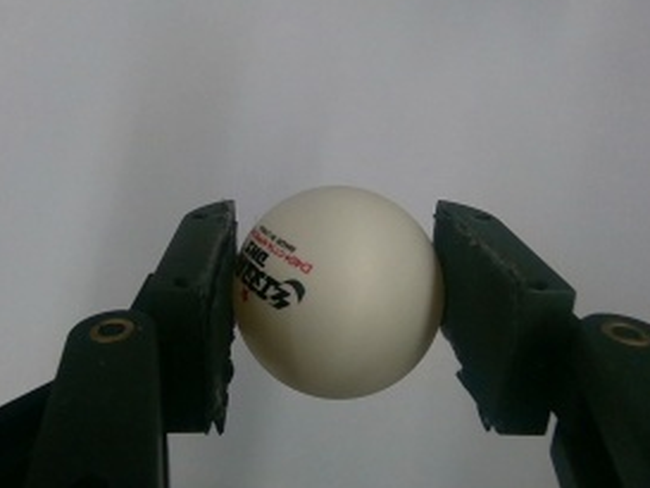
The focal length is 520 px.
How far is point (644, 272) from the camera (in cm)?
23.6
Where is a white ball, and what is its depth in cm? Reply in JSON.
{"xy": [336, 289], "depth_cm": 7.5}
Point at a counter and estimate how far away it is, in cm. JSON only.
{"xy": [501, 67], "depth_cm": 26.6}
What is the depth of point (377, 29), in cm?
28.1
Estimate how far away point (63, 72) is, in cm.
30.9
